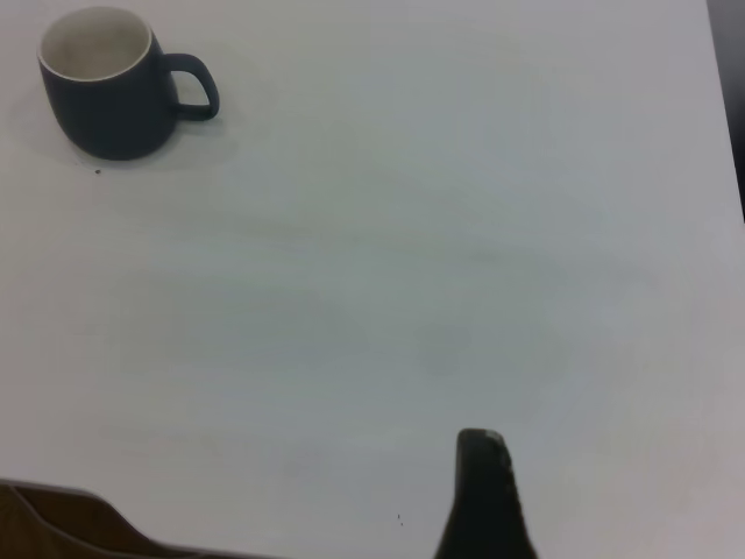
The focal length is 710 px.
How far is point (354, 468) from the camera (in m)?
0.466
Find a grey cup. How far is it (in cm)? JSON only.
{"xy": [111, 84], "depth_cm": 50.0}
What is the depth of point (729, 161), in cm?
59.5
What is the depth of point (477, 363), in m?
0.503
